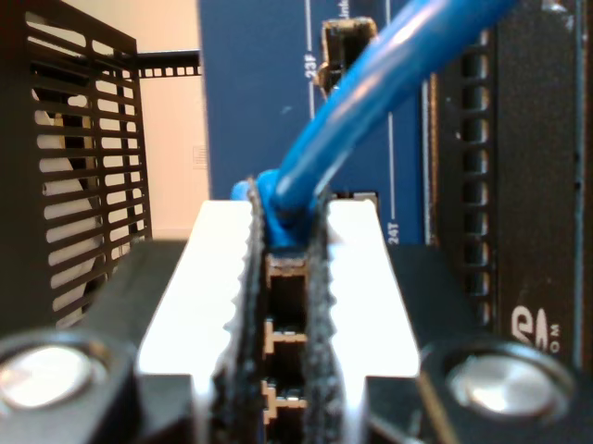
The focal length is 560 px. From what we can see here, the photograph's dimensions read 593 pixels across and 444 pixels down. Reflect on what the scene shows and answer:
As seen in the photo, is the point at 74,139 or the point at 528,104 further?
the point at 74,139

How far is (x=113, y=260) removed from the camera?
0.435m

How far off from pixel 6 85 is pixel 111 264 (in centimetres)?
16.4

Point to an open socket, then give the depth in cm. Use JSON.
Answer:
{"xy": [345, 44], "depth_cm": 11.2}

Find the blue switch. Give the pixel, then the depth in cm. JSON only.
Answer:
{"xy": [259, 92], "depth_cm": 11.6}

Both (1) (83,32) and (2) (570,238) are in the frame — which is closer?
(2) (570,238)

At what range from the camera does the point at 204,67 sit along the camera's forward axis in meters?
0.115

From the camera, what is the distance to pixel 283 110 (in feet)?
0.380

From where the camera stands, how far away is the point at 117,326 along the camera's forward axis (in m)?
0.073

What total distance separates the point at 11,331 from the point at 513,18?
0.976ft

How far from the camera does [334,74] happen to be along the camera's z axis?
113 millimetres

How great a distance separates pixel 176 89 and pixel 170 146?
219 millimetres

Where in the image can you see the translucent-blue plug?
[286, 229]

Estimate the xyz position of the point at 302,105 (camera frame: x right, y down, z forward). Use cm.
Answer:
(0.0, -2.3, 11.6)

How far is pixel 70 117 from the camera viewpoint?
1.236 feet

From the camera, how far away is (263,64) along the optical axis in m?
0.115

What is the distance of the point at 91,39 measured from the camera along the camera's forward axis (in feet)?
1.358

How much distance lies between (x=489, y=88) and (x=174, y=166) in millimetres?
2154

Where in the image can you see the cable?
(372, 101)

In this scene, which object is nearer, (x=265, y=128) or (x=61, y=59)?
(x=265, y=128)

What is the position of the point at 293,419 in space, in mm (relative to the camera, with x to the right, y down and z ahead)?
(-2, 44, 125)
